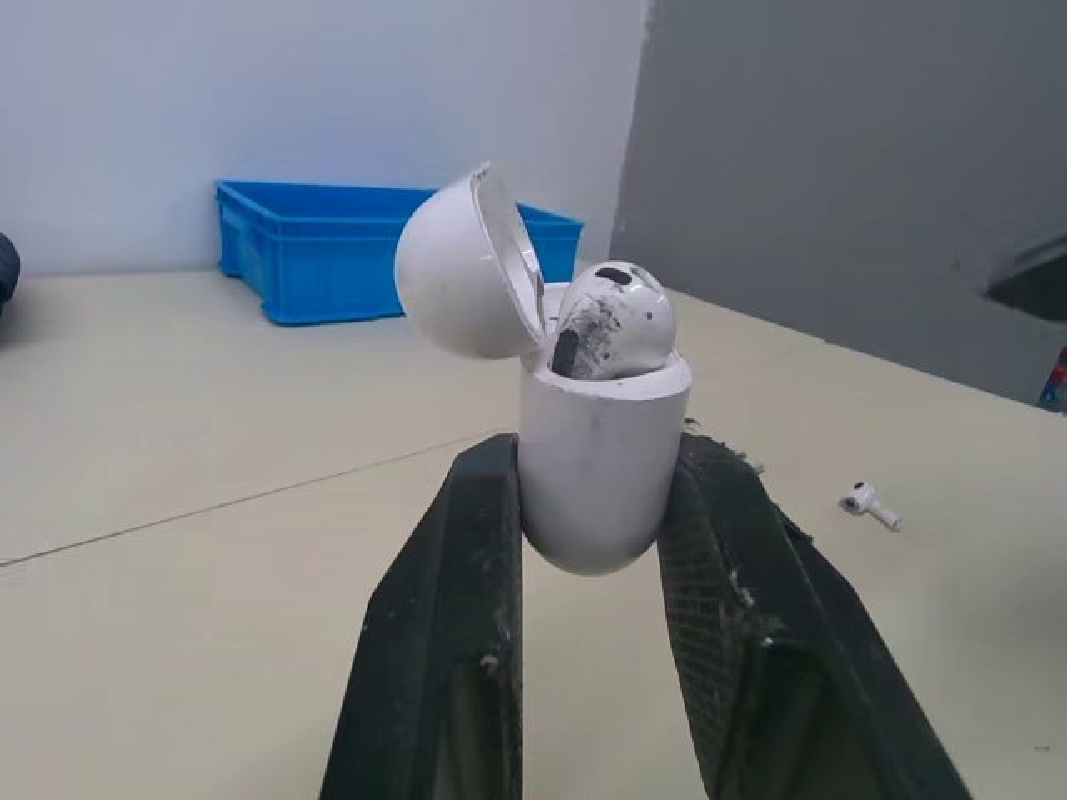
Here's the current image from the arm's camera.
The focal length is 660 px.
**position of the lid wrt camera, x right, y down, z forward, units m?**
[-0.007, -0.014, 0.070]

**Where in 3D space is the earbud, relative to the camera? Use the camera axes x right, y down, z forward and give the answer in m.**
[0.162, 0.048, 0.325]

